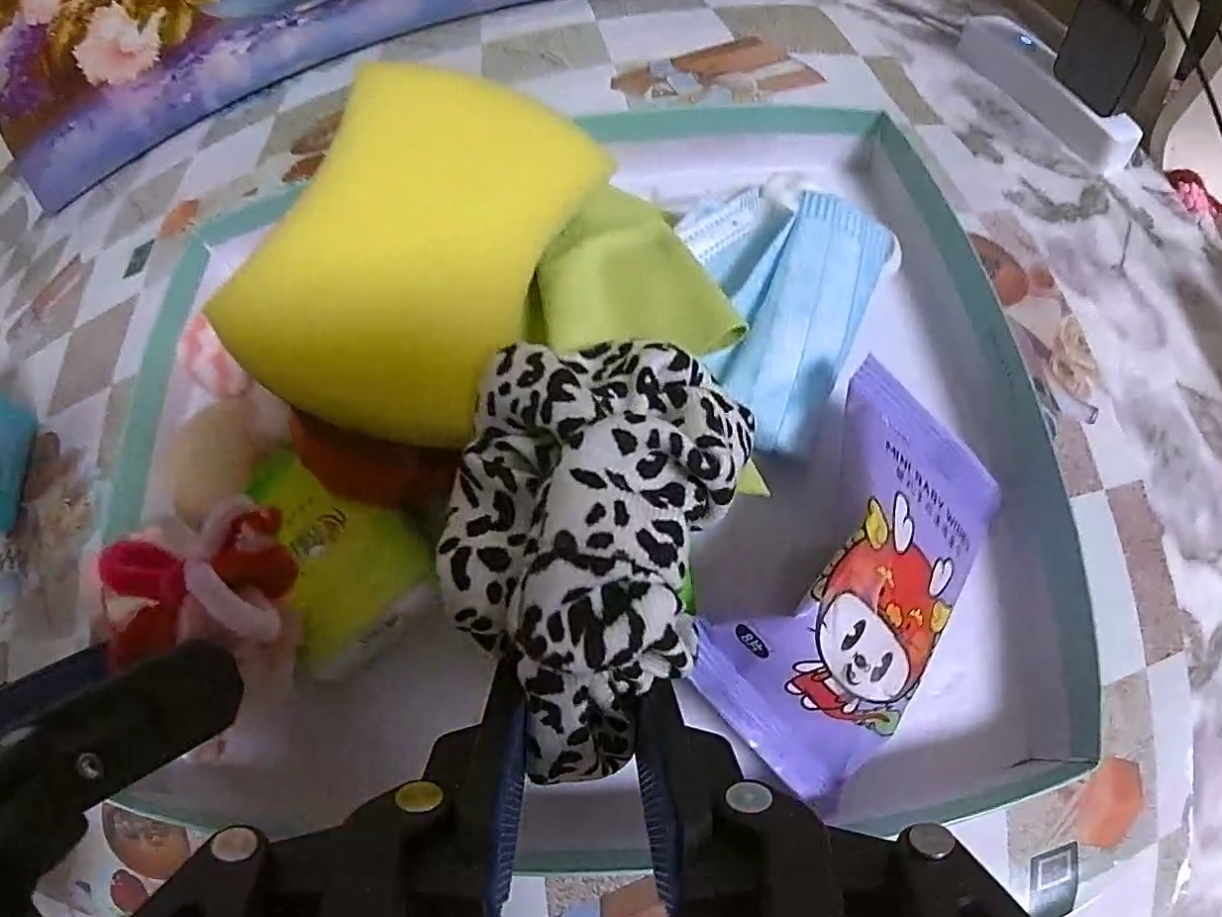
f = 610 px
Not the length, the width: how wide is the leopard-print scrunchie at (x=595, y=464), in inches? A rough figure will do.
~2 in
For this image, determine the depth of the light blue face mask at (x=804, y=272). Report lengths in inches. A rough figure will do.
~6 in
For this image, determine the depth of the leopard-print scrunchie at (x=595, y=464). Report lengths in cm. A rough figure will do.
~10 cm
